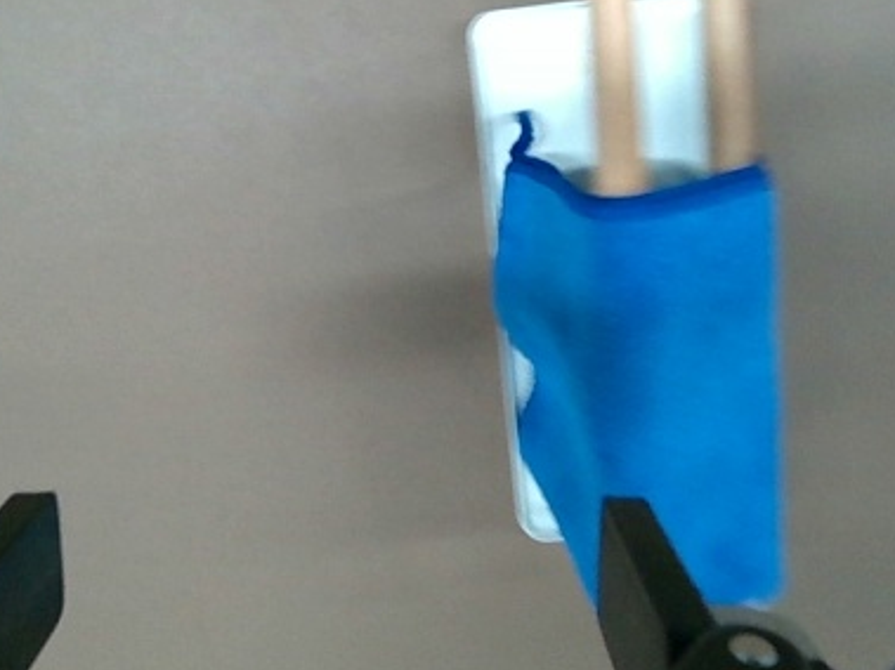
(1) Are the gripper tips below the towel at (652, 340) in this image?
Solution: Yes.
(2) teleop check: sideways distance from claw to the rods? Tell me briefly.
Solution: From here, 76 mm to the right.
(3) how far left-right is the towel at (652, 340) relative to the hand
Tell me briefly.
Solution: My estimate is 94 mm to the right.
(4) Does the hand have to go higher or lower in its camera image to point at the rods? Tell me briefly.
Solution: Move the hand up.
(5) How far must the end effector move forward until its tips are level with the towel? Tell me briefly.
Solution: 125 mm ahead.
